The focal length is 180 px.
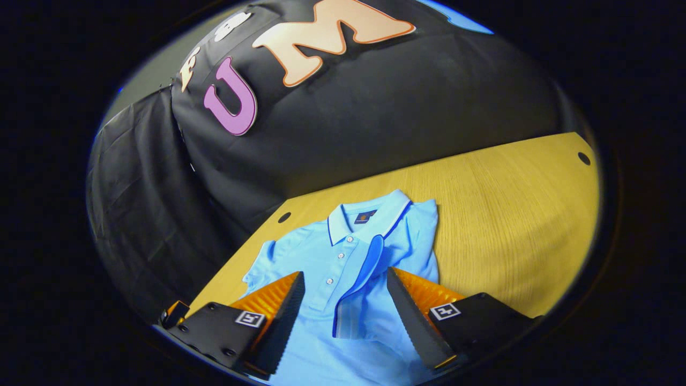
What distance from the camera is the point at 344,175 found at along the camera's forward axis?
468mm

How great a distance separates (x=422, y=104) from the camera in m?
0.275

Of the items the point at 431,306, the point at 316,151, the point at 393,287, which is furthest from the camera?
the point at 316,151

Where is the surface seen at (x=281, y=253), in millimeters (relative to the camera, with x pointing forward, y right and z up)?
(341, -135, -138)

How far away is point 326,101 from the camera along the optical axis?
336 mm

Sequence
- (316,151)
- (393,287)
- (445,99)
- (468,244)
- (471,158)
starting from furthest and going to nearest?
(316,151) → (471,158) → (445,99) → (468,244) → (393,287)

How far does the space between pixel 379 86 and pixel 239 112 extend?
1.387 feet

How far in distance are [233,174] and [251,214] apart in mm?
245

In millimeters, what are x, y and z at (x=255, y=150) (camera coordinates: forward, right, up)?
(494, -288, 178)

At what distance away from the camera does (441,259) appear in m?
0.162

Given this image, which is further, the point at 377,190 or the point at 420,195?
the point at 377,190

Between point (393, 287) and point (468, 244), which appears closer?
point (393, 287)

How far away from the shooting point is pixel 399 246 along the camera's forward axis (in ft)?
0.663

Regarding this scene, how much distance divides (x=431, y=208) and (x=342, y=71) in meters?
0.359

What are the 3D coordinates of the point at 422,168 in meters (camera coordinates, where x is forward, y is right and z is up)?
(0.356, 0.180, 0.077)

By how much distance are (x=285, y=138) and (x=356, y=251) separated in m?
0.383

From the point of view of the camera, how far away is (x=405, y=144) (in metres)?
0.352

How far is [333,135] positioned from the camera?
0.393 metres

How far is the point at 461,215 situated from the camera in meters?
0.194

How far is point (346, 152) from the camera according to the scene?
41.7 centimetres

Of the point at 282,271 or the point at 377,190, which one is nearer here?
the point at 282,271

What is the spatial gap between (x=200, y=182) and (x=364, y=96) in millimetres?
945

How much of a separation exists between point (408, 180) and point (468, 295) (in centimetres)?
27.9
